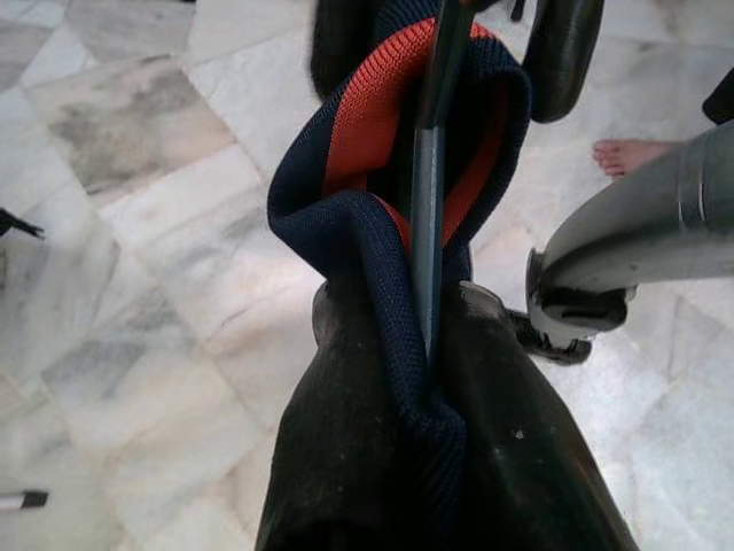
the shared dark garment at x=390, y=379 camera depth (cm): 5.9
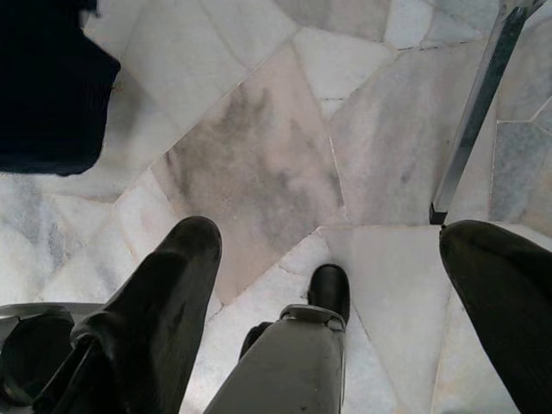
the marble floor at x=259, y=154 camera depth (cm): 66.0
